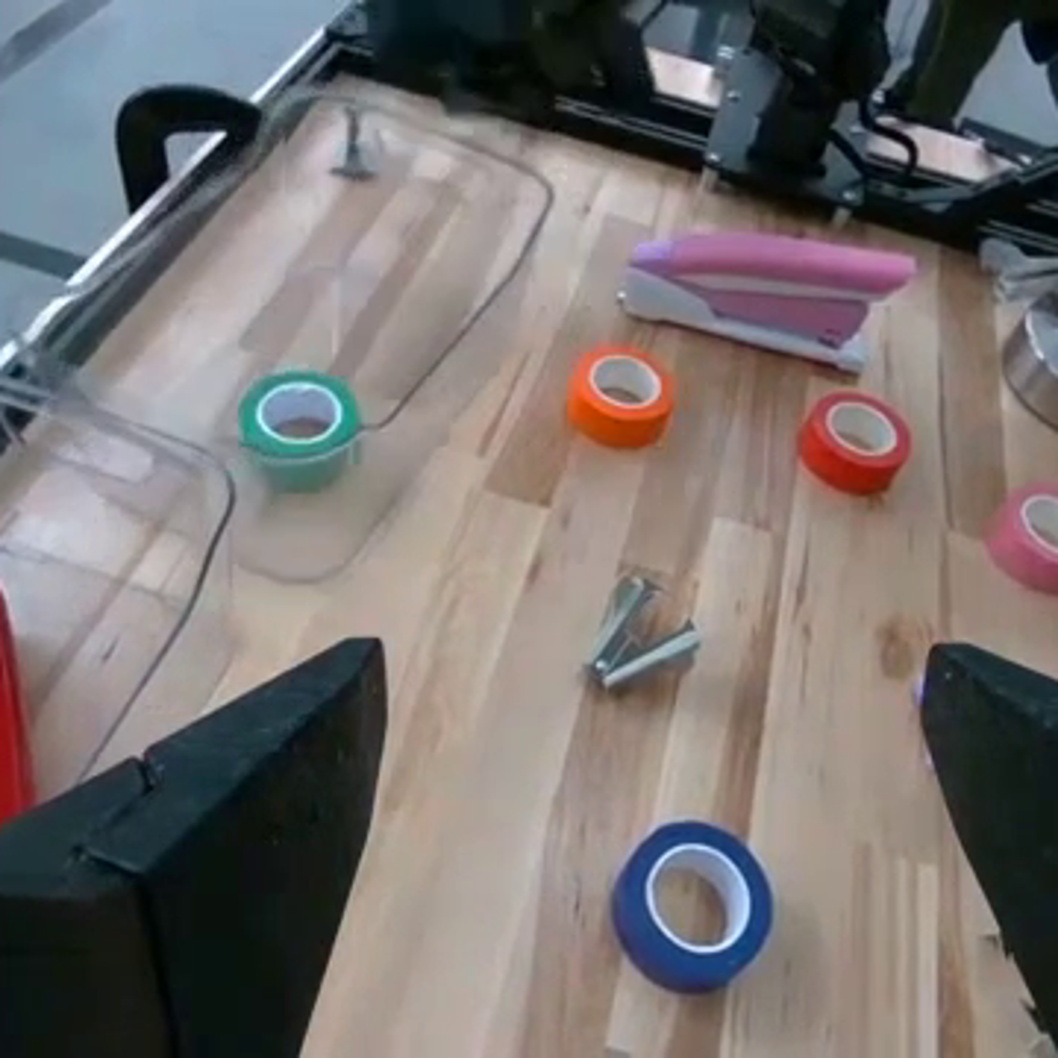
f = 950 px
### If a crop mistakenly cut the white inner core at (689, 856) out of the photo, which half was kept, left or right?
left

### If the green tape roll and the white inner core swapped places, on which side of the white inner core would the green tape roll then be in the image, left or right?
right

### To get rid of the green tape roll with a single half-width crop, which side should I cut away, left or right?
left

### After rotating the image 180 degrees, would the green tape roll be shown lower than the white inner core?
yes

